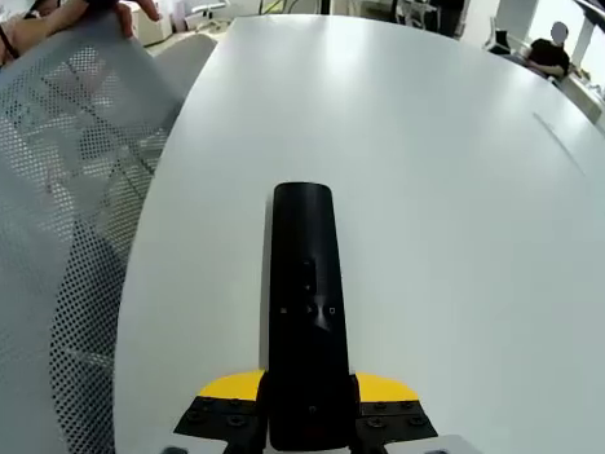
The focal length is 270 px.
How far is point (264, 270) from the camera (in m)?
0.155
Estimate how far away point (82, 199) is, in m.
0.167
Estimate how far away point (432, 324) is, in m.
0.139
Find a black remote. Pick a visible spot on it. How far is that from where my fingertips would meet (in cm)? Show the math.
Where the fingertips would meet: at (327, 352), depth ≈ 12.8 cm
Black remote: at (310, 384), depth ≈ 10.3 cm
Ahead = object depth - fingertip depth = 10.3 - 12.8 = -2.5 cm
Right of the fingertips ≈ -0.9 cm
Down from the fingertips ≈ 0.4 cm
Total distance = sqrt(ahead^2 + right^2 + down^2) = sqrt((-2.5)^2 + (-0.9)^2 + 0.4^2) = 2.7 cm
